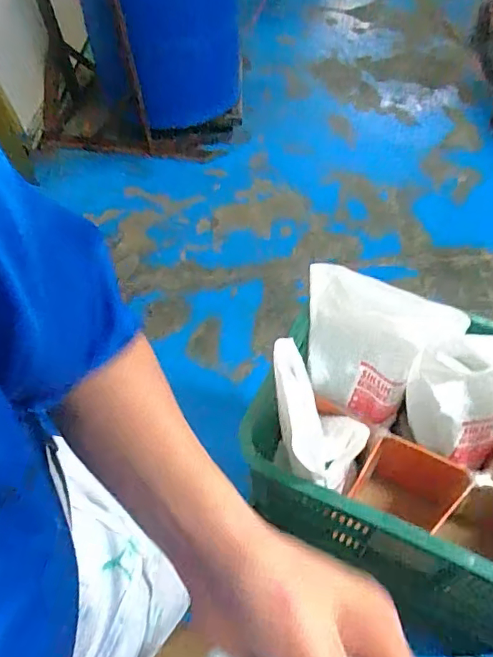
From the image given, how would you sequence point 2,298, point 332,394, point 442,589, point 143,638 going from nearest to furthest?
point 2,298 < point 143,638 < point 442,589 < point 332,394

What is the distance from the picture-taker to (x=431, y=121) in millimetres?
2061

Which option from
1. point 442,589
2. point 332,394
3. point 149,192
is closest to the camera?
point 442,589

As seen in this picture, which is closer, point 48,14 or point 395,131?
point 48,14

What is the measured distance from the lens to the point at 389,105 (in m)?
2.119

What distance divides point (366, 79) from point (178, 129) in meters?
0.833

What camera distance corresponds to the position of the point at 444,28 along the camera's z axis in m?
2.350

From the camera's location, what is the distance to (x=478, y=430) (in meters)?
0.732

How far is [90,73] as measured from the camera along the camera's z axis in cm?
195.8

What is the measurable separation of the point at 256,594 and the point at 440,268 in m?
1.514

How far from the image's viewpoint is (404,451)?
31.01 inches

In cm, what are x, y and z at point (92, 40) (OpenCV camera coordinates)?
(-56.6, -106.2, 181.8)

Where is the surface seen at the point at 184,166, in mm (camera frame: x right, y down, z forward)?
(-245, -642, 1950)

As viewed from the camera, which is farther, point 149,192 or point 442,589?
point 149,192

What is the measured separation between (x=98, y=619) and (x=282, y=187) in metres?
1.686

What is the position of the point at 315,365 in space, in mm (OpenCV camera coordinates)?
(118, 63, 842)

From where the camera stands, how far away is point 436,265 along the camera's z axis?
1.571m

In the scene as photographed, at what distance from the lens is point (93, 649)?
43.6cm

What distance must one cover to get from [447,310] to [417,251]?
0.966 m

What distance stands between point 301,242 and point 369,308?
3.304 feet

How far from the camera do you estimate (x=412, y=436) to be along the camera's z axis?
30.76 inches

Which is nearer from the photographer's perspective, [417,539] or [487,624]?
[417,539]

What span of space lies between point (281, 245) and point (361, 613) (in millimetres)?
1515
